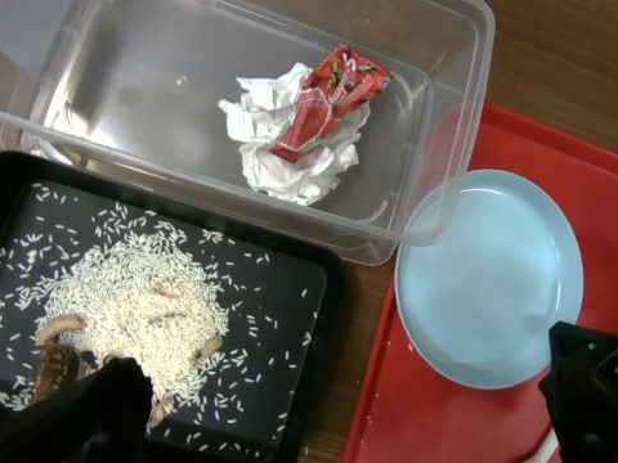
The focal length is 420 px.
Which has the lower depth value, the spot at pixel (397, 328) or the spot at pixel (594, 399)? Reply in plain English. Answer: The spot at pixel (594, 399) is closest.
Which has the lower depth value, the spot at pixel (283, 363) or the spot at pixel (543, 46)? Reply in plain English. Answer: The spot at pixel (283, 363) is closest.
Report the depth value at the spot at pixel (25, 144). Reply in plain English. Answer: The camera is 34.5 cm from the spot at pixel (25, 144).
Is it more than 70 cm from the camera to the spot at pixel (143, 22)? True or false? Answer: False
What's the depth of the spot at pixel (395, 109) in this frame? Reply in plain English. Answer: I'd estimate 37.5 cm.
How far would I have to move to get from the spot at pixel (25, 144) to the spot at pixel (395, 109) in a straight line? Reply in plain English. Answer: 30.4 cm or so.
How much is the distance from the spot at pixel (543, 46) to the spot at pixel (397, 328)? Reply in plain English. Answer: The distance is about 32.5 cm.
